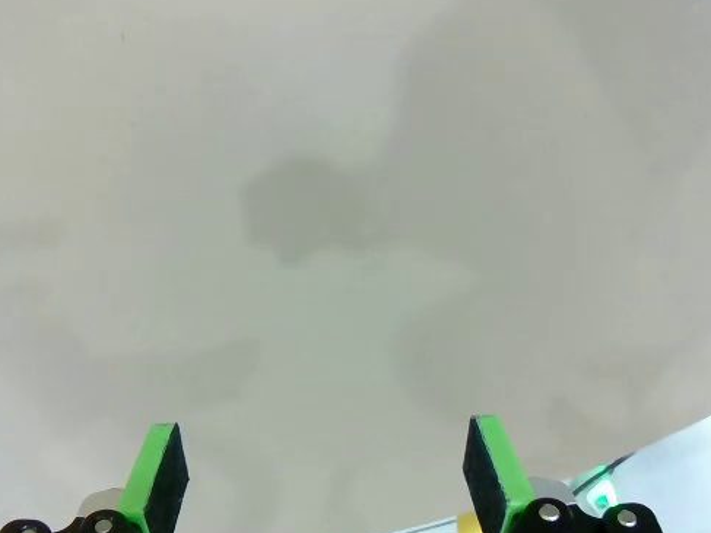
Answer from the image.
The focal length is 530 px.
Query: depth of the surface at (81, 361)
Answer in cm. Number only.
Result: 27.8
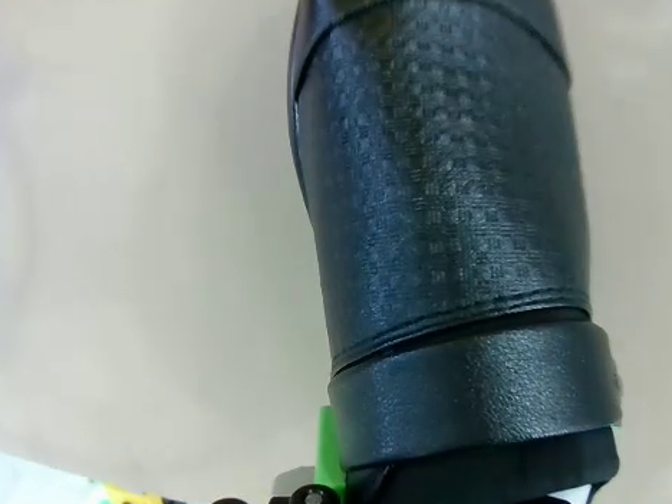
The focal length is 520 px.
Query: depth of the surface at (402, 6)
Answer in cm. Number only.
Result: 11.1
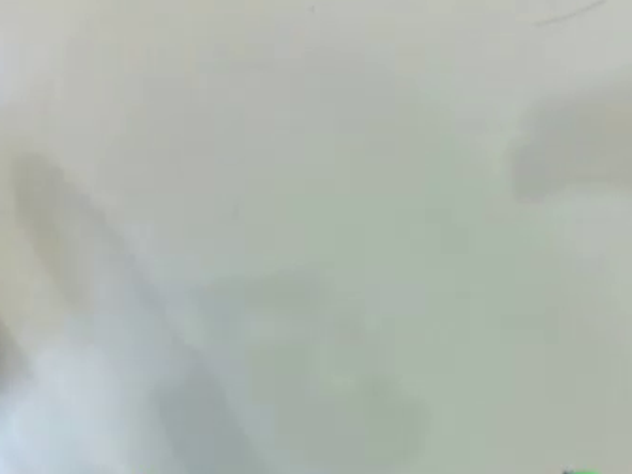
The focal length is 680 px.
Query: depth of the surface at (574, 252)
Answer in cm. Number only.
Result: 27.2
